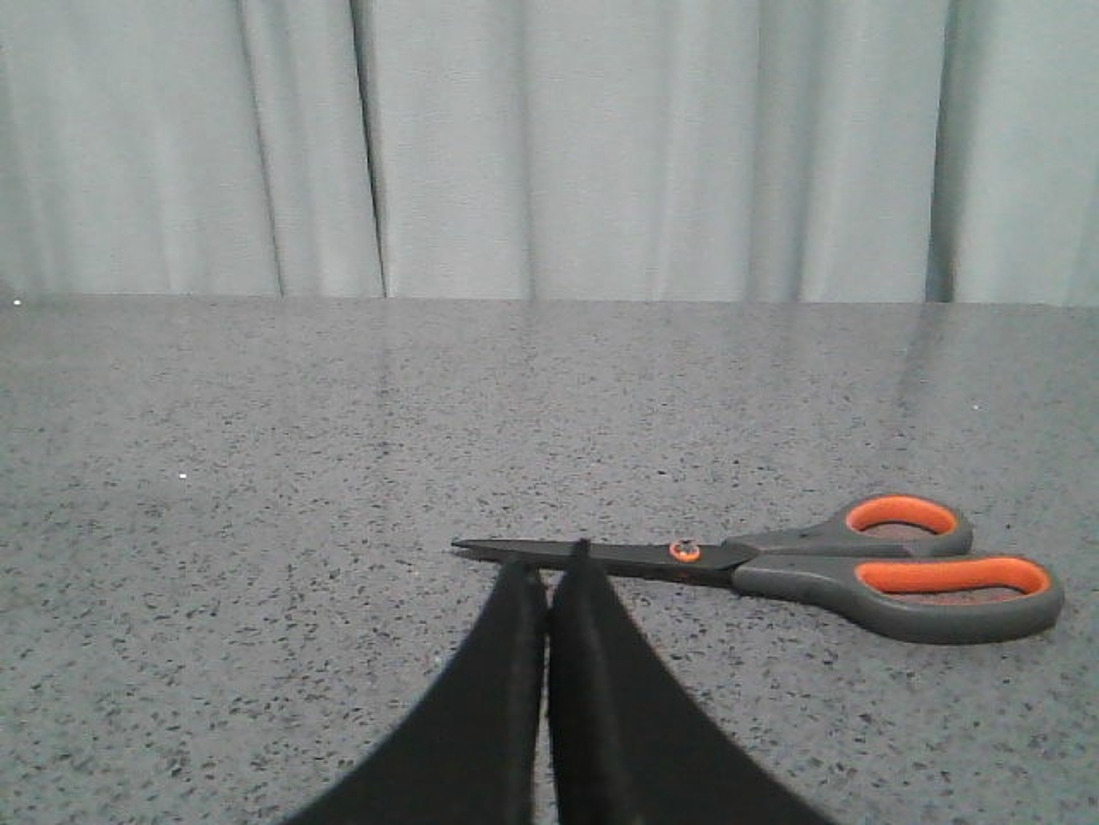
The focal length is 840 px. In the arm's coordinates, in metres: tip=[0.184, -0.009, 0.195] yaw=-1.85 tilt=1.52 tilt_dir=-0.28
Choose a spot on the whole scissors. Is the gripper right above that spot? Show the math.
Whole scissors: at (807, 569)
Spot straight below the gripper: below the image
Offset right in the image ~ 0.091 m
Offset up in the image ~ 0.137 m
Image right, in the arm's axes = (cos(yaw), sin(yaw)) = (cos(-1.85), sin(-1.85)) = (-0.276, -0.961)
Image up, in the arm's axes = (-sin(yaw), cos(yaw)) = (0.961, -0.276)
Move = offset right * image right + offset up * image up = 0.091 * (-0.276, -0.961) + 0.137 * (0.961, -0.276) = (0.107, -0.125) m
New position = tip + move = (0.184, -0.009) + (0.107, -0.125) = (0.291, -0.134) m
Length of the move = sqrt(0.107**2 + (-0.125)**2) = 0.165 m
Lined up (within 0.02 m)? 0.165 >= 0.02, so no
